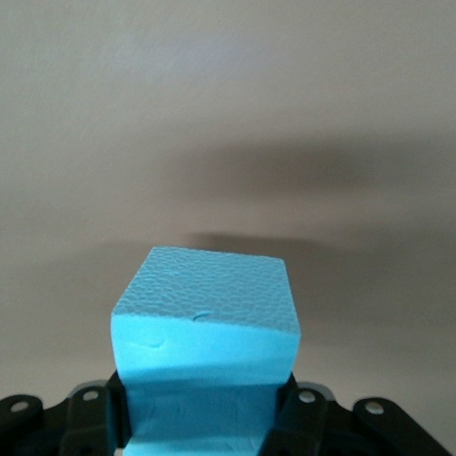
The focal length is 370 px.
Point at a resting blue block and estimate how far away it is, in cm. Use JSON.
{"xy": [205, 327], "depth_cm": 11.8}
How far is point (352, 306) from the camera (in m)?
0.23
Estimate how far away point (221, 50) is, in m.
0.19
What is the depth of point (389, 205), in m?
0.21
